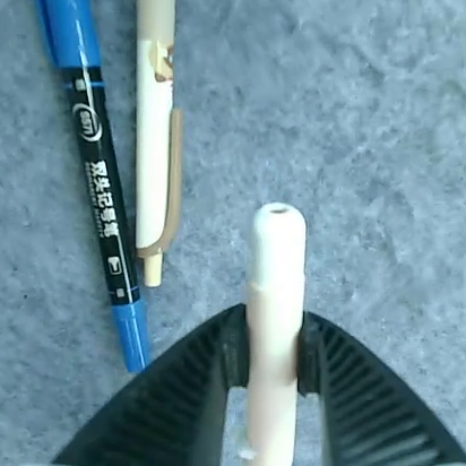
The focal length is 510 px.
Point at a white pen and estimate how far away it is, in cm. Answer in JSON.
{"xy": [274, 284], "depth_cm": 11.4}
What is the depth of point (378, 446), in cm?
8.4
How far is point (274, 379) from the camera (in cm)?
12.2
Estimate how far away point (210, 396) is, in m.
0.099
